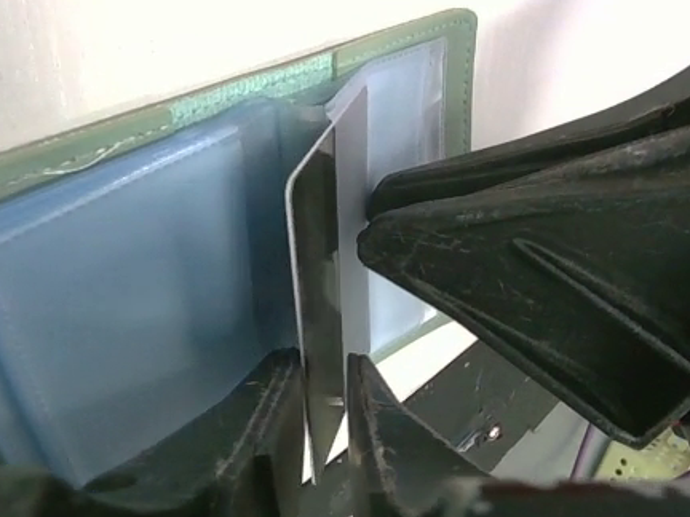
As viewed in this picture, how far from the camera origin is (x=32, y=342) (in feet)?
0.34

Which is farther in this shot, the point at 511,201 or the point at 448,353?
the point at 448,353

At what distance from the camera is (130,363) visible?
0.12m

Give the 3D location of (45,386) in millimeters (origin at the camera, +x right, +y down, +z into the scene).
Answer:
(-53, 23, 109)

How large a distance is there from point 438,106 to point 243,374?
9.3cm

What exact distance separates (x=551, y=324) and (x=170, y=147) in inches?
3.66

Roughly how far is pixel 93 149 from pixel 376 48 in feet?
0.25

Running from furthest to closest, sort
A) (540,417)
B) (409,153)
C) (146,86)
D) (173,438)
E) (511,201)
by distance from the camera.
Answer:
(540,417), (409,153), (511,201), (146,86), (173,438)

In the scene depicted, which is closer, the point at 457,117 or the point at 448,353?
the point at 457,117

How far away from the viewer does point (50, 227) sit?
0.10 m

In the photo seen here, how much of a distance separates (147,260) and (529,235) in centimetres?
8.0

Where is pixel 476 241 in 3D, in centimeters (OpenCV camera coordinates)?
(3.0, -0.4, 14.1)

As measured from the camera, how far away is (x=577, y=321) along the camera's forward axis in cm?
14.3

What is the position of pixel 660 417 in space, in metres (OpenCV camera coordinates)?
(0.072, 0.036, 0.139)

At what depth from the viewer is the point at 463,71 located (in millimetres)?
187

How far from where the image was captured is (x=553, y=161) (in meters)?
0.15

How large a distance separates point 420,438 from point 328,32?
9.2cm

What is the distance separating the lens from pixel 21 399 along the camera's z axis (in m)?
0.11

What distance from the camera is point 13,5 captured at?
0.09 meters

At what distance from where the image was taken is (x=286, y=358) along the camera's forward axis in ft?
0.43

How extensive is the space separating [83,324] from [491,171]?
0.330 ft

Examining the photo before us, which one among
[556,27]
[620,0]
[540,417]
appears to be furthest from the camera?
[540,417]

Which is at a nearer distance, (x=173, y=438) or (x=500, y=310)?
(x=173, y=438)
